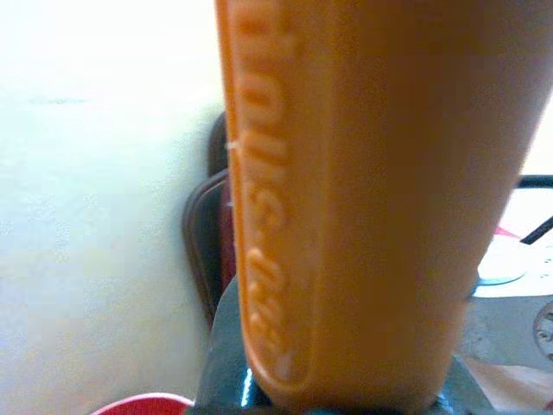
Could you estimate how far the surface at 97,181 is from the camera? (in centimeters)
55.8 centimeters

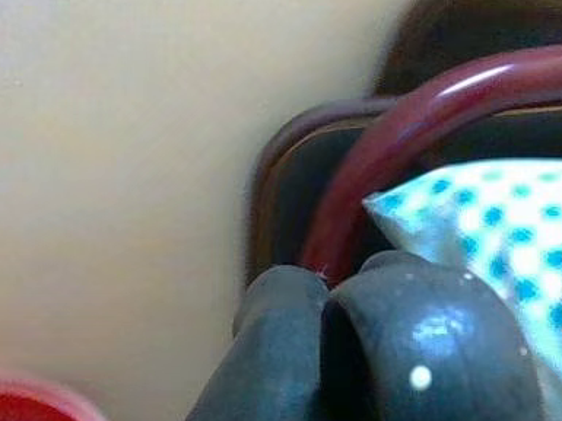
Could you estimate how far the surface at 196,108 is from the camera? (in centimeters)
52.2 centimeters

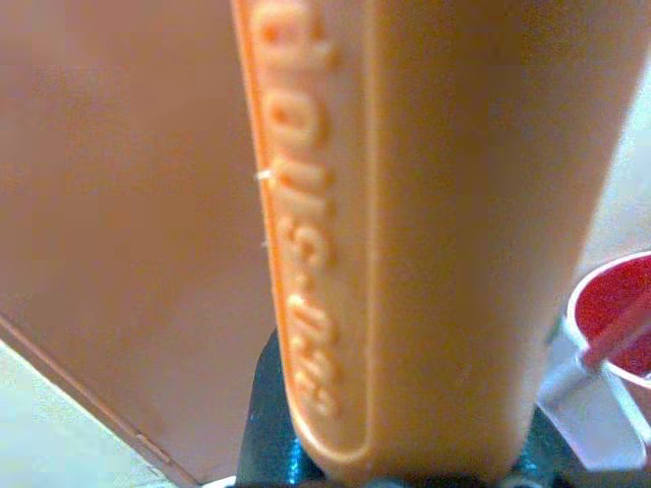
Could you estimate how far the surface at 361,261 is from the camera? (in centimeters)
5.4 centimeters

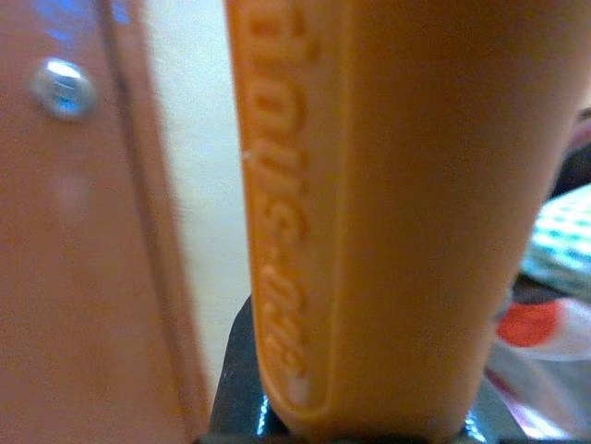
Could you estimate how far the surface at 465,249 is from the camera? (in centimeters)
4.4 centimeters

